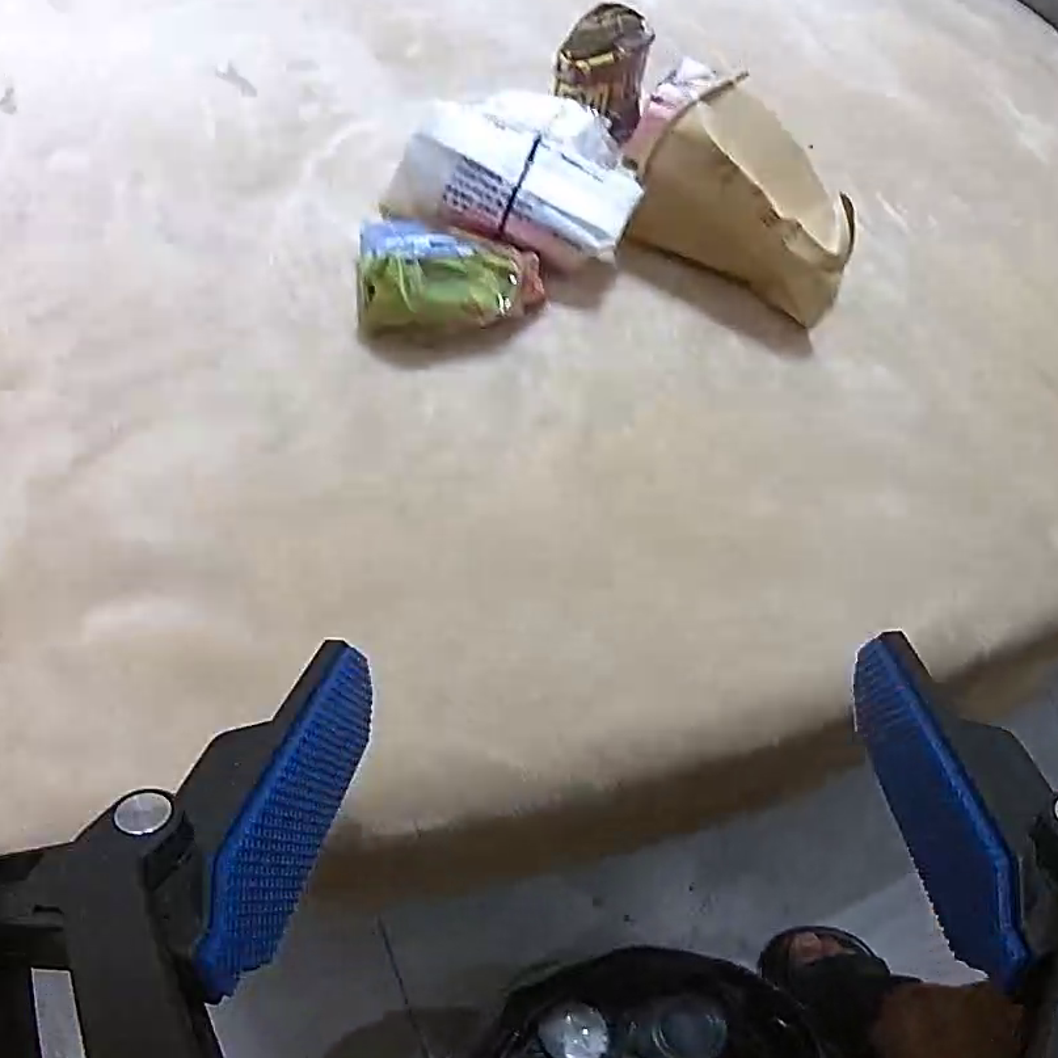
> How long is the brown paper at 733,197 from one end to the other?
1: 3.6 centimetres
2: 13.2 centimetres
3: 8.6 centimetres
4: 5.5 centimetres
3
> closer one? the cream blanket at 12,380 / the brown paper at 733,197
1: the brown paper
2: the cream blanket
2
